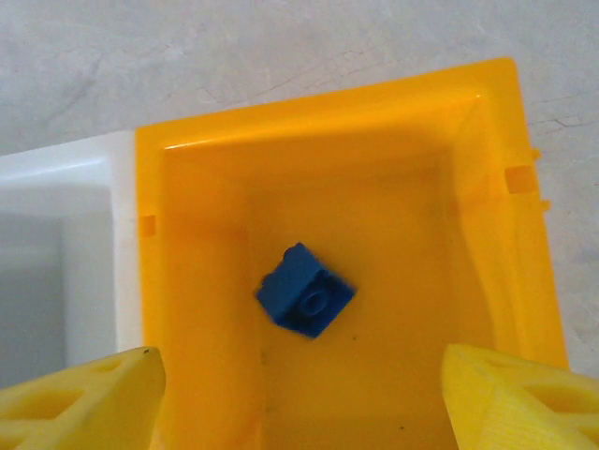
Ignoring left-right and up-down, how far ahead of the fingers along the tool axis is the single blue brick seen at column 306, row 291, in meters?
0.057
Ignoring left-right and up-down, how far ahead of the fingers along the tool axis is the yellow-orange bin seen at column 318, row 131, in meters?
0.052
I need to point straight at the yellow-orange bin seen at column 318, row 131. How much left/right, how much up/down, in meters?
right: 0.006, up: 0.047
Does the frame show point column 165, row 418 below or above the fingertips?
below
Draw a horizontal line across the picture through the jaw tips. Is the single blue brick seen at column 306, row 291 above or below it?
above
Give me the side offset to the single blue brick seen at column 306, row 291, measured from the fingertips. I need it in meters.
right: 0.003
